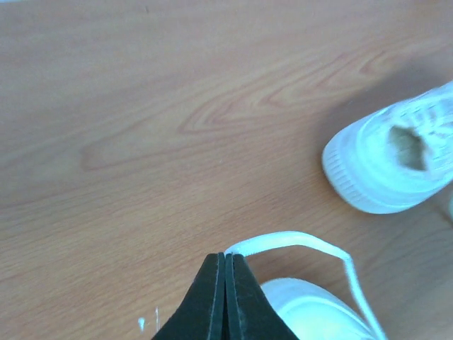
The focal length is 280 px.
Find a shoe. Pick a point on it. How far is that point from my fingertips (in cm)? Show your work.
Where the fingertips would meet: at (225, 271), depth ≈ 9.5 cm
Shoe: at (387, 162), depth ≈ 23.6 cm
Ahead = object depth − fingertip depth = 23.6 − 9.5 = 14.1 cm
Right of the fingertips ≈ 14.0 cm
Down from the fingertips ≈ -4.2 cm
Total distance = √(ahead² + right² + down²) = √(14.1² + 14.0² + (-4.2)²) = 20.3 cm
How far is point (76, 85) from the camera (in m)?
0.262
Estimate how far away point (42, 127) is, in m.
0.242
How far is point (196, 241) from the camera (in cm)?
23.4
